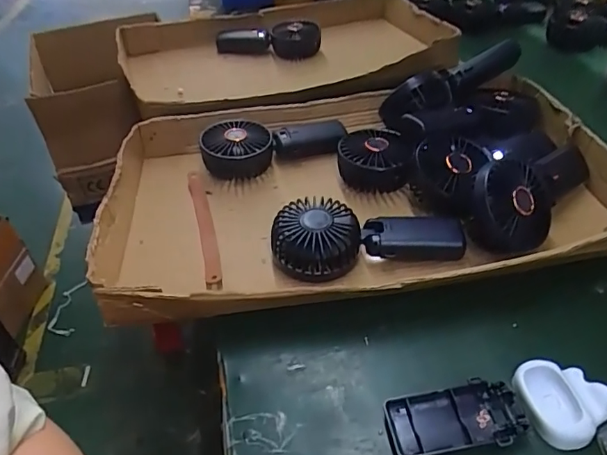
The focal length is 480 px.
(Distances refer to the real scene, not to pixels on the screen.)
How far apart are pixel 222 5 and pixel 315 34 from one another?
0.410m

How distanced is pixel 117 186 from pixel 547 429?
0.465 m

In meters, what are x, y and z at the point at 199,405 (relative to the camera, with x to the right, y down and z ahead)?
(-0.248, 0.425, 1.152)

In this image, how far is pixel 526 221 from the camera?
1.446 ft

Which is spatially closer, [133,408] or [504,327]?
[504,327]

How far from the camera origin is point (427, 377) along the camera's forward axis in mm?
370

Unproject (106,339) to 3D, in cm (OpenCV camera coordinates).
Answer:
(-54.8, 31.1, 133.8)

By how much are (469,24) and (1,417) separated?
3.060ft

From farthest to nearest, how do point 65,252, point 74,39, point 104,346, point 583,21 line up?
point 65,252 > point 104,346 > point 74,39 > point 583,21

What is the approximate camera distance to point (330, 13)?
90.7 cm

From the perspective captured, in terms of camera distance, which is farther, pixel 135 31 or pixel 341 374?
pixel 135 31

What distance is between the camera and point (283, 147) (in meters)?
0.606

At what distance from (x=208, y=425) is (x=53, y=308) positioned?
61.1 centimetres

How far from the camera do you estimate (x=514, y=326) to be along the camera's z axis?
0.411 m

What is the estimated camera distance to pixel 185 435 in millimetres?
1133

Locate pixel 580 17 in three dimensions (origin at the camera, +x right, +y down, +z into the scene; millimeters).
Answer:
(460, -349, 803)

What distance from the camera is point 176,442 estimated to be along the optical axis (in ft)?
3.718

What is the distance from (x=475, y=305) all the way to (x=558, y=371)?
87mm

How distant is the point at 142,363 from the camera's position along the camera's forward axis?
1.286 m

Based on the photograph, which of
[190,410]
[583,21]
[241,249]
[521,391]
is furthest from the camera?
[190,410]

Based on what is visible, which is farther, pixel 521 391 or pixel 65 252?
pixel 65 252

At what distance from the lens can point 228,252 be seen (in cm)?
50.5

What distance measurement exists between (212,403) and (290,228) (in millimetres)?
814
